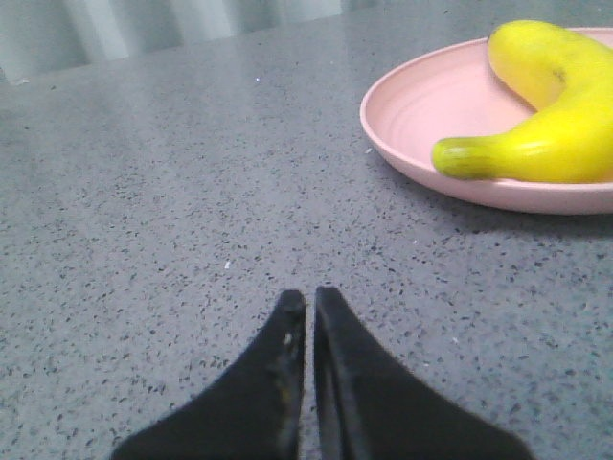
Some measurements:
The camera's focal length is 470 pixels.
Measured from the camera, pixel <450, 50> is 34.0 centimetres away.
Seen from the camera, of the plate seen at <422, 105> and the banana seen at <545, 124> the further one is the plate.
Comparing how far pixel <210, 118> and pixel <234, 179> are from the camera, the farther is pixel <210, 118>.
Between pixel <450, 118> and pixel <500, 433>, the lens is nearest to pixel <500, 433>.
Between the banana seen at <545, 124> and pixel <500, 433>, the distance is 16.7 centimetres.
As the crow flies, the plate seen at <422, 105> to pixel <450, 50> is 5.6 centimetres.
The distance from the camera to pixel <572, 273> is 18.3 centimetres.
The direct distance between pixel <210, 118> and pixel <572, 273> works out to 29.6 centimetres.
